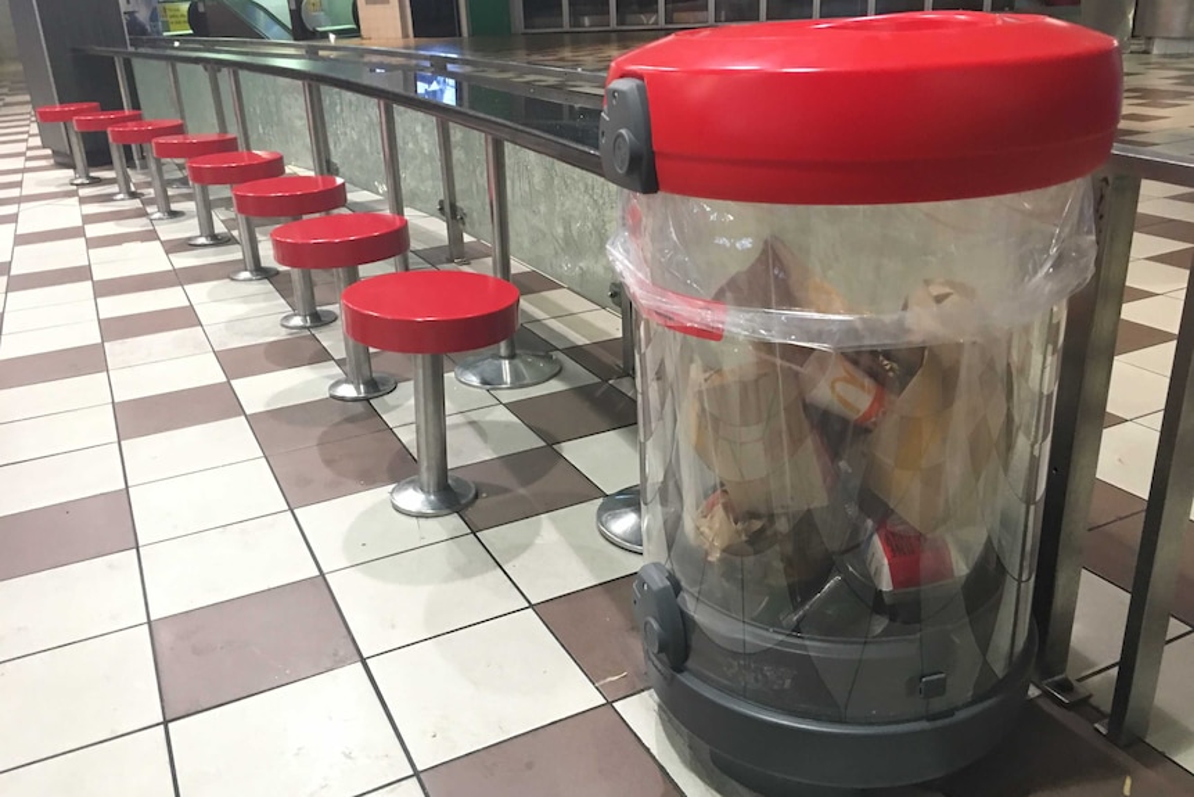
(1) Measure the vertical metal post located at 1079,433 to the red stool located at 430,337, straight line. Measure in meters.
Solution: 1.06 m
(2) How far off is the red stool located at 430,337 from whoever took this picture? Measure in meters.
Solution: 2.25 m
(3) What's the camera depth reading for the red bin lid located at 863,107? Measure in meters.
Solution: 1.34 m
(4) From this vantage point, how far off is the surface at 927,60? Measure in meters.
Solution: 1.34 m
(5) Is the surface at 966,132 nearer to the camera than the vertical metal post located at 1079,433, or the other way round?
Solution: the surface at 966,132
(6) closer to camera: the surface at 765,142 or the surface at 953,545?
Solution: the surface at 765,142
